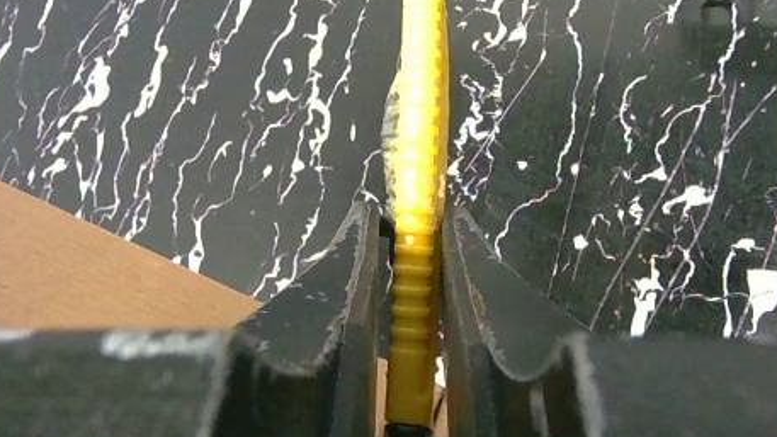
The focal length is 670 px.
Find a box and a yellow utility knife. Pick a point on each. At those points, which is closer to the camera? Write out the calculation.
Box: pixel (38, 264), depth ≈ 16.9 cm
Yellow utility knife: pixel (417, 26), depth ≈ 13.9 cm
Compare the depths: 13.9 < 16.9
Closer to the camera: yellow utility knife
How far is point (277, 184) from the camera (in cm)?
39.5
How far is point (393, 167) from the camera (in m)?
0.136
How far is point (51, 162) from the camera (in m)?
0.476
